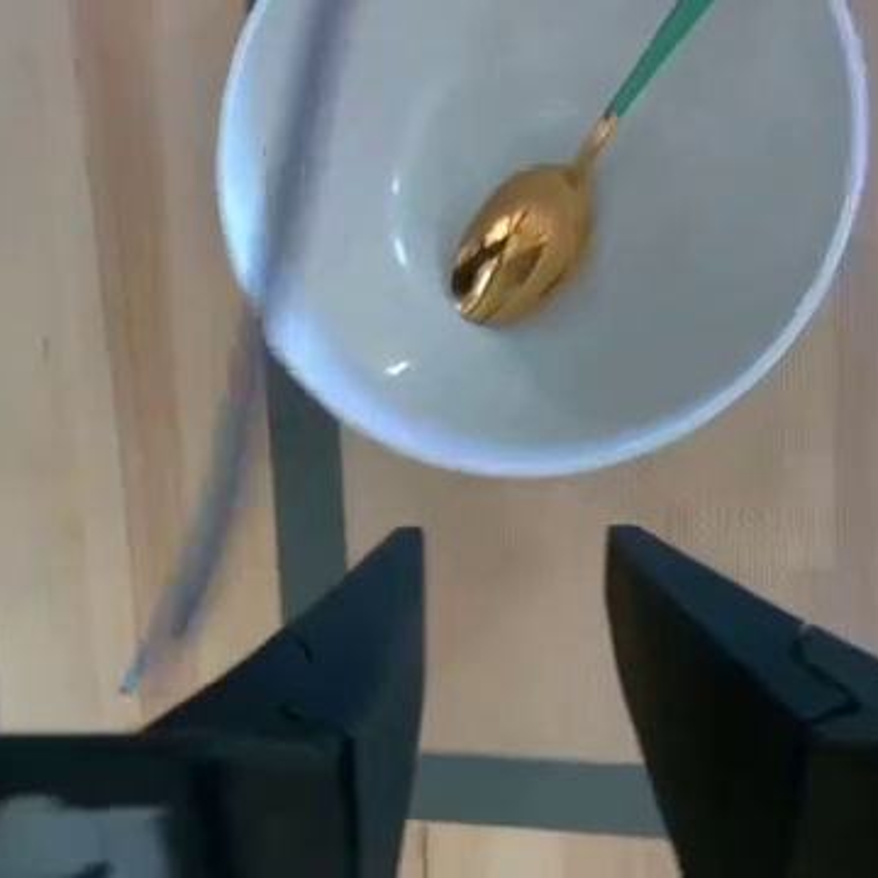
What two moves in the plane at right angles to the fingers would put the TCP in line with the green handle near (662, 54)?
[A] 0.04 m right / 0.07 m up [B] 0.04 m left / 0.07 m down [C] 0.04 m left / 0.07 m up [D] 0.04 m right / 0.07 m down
[A] 0.04 m right / 0.07 m up

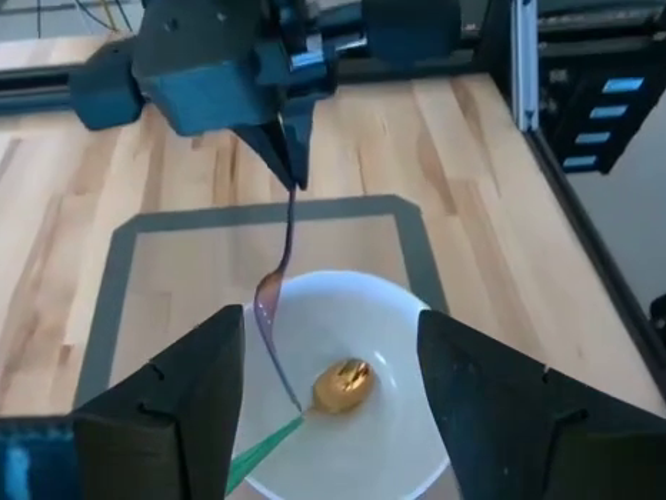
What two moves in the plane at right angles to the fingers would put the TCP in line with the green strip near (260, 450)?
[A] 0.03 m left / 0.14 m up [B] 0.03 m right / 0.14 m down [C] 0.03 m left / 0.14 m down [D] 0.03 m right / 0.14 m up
[C] 0.03 m left / 0.14 m down

